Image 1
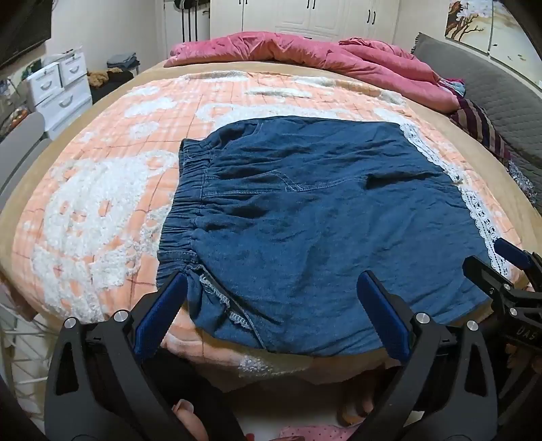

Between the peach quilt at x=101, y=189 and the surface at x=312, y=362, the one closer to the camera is the surface at x=312, y=362.
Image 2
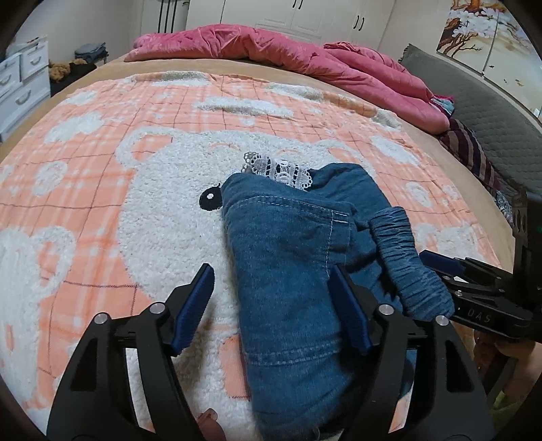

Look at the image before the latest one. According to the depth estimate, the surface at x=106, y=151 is 27cm from the camera.
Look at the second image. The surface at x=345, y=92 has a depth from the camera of 68cm.
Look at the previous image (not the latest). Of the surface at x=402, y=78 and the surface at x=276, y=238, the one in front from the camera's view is the surface at x=276, y=238.
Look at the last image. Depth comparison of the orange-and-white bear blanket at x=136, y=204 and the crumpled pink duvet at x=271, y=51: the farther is the crumpled pink duvet.
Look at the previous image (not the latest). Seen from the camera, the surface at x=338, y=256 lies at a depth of 18cm.
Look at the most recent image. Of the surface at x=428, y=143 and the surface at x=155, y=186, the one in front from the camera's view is the surface at x=155, y=186.
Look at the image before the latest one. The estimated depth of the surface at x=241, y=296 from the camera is 14cm.
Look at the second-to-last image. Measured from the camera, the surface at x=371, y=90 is 55cm away.
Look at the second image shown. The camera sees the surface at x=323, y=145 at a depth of 30cm.
